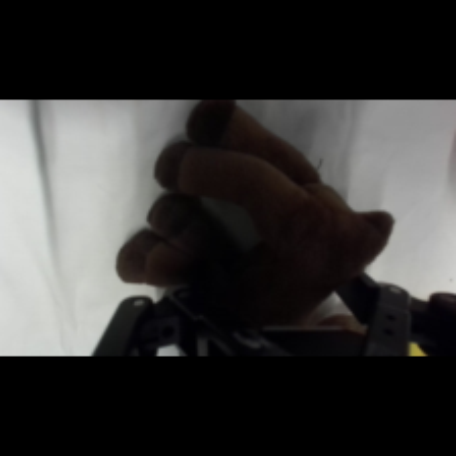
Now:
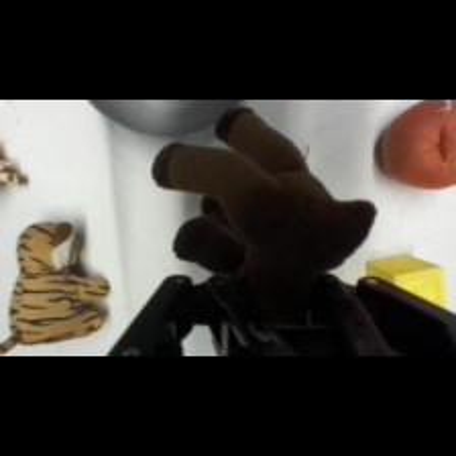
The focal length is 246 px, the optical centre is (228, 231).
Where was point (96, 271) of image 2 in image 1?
out of view
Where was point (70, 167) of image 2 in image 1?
out of view
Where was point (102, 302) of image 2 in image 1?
out of view
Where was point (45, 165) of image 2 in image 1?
out of view
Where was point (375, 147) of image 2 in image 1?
out of view
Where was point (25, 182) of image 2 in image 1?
out of view
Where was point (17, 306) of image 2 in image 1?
out of view
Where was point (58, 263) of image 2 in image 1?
out of view
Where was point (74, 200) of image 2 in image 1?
out of view
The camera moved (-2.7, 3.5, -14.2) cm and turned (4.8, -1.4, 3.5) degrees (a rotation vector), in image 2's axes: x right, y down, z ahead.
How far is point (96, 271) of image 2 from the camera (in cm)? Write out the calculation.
Match in image 1: out of view, so can't triangulate
Depth ≈ 31.1 cm
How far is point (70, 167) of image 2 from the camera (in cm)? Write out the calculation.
Match in image 1: out of view, so can't triangulate
Depth ≈ 28.7 cm
